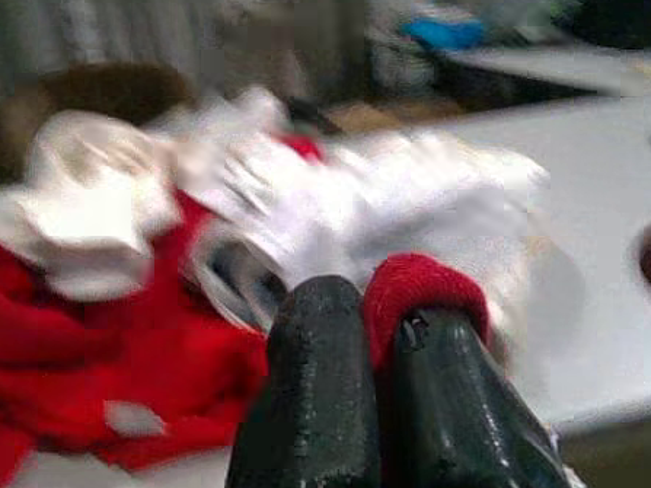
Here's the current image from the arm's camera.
Prompt: Depth reading at the spot at (354, 415)?
Response: 62 millimetres.

Prompt: I want to know how far the spot at (8, 229) is from the camera.
Response: 321 millimetres.

Prompt: Between the spot at (0, 262) and the spot at (541, 449), which is at greater depth?
Response: The spot at (0, 262).

